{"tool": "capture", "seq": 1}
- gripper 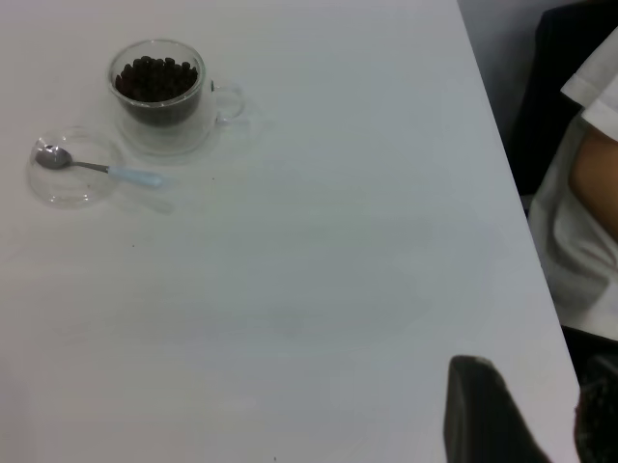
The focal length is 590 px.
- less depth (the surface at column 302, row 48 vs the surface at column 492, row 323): The surface at column 492, row 323.
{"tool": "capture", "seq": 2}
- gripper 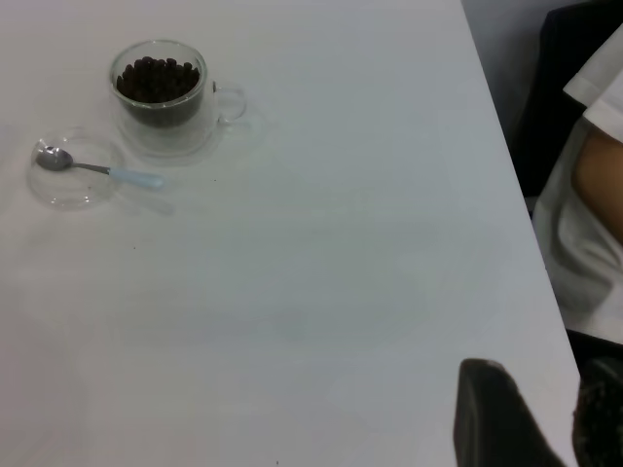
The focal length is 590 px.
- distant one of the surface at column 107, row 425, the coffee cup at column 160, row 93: The coffee cup at column 160, row 93.
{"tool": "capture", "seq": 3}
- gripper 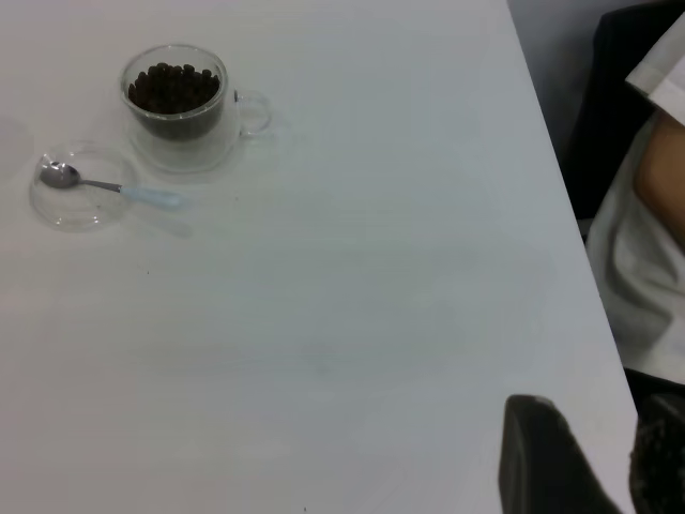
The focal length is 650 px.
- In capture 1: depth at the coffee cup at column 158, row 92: 21.2 inches.
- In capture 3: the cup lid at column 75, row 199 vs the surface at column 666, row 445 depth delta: 17.5 inches.
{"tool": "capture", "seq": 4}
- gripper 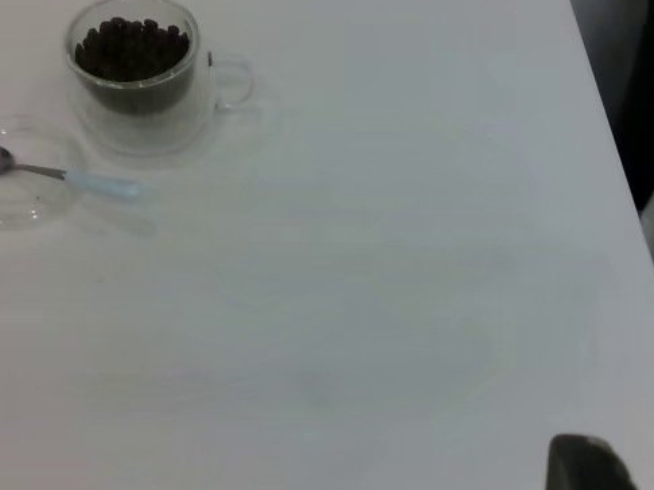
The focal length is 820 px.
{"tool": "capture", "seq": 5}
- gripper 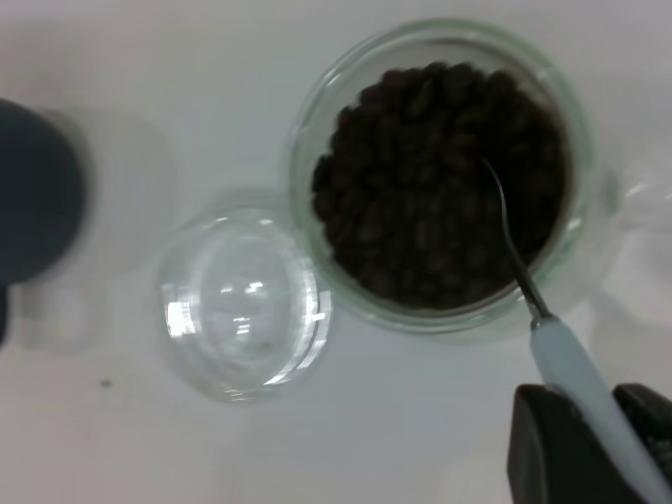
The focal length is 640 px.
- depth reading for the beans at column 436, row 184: 7.5 inches.
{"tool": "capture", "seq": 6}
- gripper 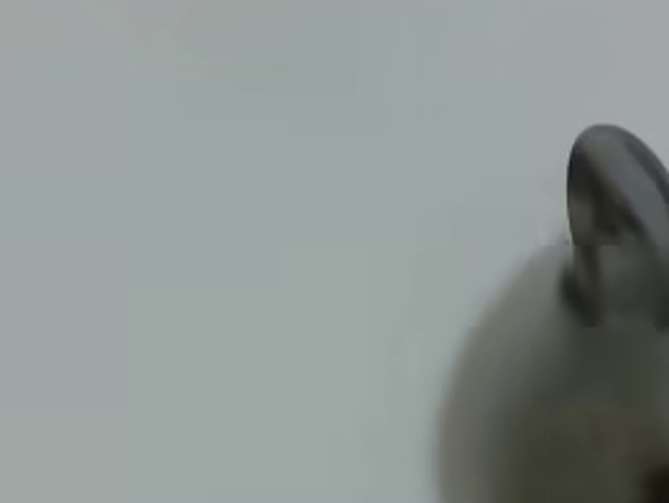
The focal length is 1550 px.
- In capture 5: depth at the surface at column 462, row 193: 7.4 inches.
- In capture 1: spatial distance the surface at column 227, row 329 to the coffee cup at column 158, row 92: 8.9 inches.
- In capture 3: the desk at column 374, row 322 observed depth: 20.4 inches.
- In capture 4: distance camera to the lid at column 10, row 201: 22.0 inches.
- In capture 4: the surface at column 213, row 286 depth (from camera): 21.0 inches.
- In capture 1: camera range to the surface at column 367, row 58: 26.4 inches.
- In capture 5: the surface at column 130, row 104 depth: 12.6 inches.
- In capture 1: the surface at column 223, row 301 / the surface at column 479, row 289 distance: 8.9 inches.
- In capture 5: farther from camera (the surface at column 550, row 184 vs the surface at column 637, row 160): The surface at column 637, row 160.
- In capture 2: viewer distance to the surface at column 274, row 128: 24.0 inches.
